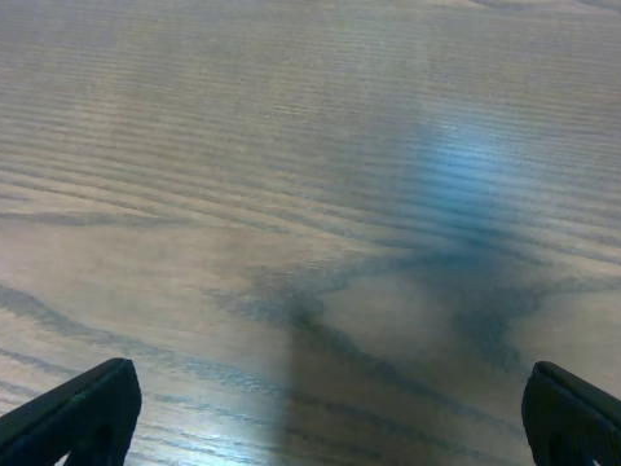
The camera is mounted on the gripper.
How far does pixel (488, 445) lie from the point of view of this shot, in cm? That's 17.2 centimeters.
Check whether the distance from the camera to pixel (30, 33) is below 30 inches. Yes.
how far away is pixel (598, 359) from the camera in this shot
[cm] That's 18.1 centimeters.
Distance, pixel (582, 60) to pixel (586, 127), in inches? roughly 2.0 inches
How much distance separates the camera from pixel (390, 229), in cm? 21.6 centimeters from the camera.
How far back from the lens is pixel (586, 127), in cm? The depth is 23.0 centimeters.
